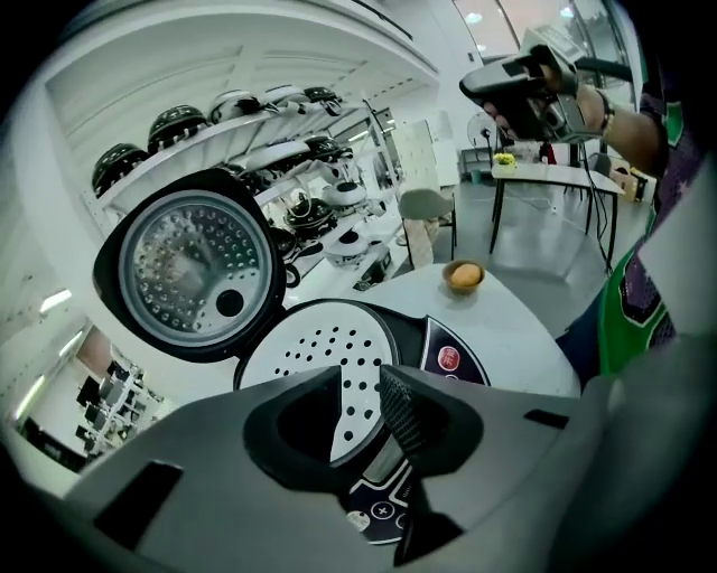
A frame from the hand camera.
**Measure the straight-line distance from pixel [231, 165] to pixel [223, 170]. Answer in mm.**
about 846 mm

**How far does pixel [297, 236] lie from the point of view of this shot, in mm?**
about 1239 mm

**For this image, determine the depth of pixel [480, 197]. Answer in mm.**
about 2426 mm

**Does pixel [244, 312] lie farther from the camera than pixel [223, 170]?**
yep

